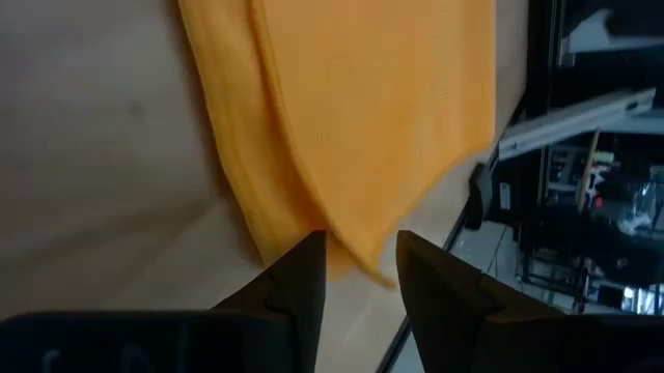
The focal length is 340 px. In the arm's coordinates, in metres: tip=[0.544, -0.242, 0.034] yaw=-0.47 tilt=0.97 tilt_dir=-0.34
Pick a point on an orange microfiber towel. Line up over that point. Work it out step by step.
Orange microfiber towel: pixel (349, 86)
Where the gripper would land: (315, 235)
Gap right in the image ~ 0.018 m
Gap up in the image ~ 0.052 m
Image right, in the arm's axes = (cos(yaw), sin(yaw)) = (cos(-0.47), sin(-0.47)) = (0.892, -0.453)
Image up, in the arm's axes = (-sin(yaw), cos(yaw)) = (0.453, 0.892)
Move = gap right * image right + gap up * image up = 0.018 * (0.892, -0.453) + 0.052 * (0.453, 0.892) = (0.040, 0.038) m
New position = tip + move = (0.544, -0.242) + (0.040, 0.038) = (0.584, -0.204) m
Distance to move = sqrt(0.040**2 + 0.038**2) = 0.055 m
Lined up before the move (within 0.02 m)? 0.055 >= 0.02, so no
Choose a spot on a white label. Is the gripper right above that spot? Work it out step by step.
White label: pixel (505, 196)
Where the gripper would land: (315, 235)
Gap right in the image ~ 0.417 m
Gap up in the image ~ -0.075 m (measured parallel to the ground, though from here the point appears above the landing spot)
Image right, in the arm's axes = (cos(yaw), sin(yaw)) = (cos(-0.47), sin(-0.47)) = (0.892, -0.453)
Image up, in the arm's axes = (-sin(yaw), cos(yaw)) = (0.453, 0.892)
Move = gap right * image right + gap up * image up = 0.417 * (0.892, -0.453) + (-0.075) * (0.453, 0.892) = (0.338, -0.256) m
New position = tip + move = (0.544, -0.242) + (0.338, -0.256) = (0.882, -0.498) m
Distance to move = sqrt(0.338**2 + (-0.256)**2) = 0.424 m
Lined up (within 0.02 m)? 0.424 >= 0.02, so no
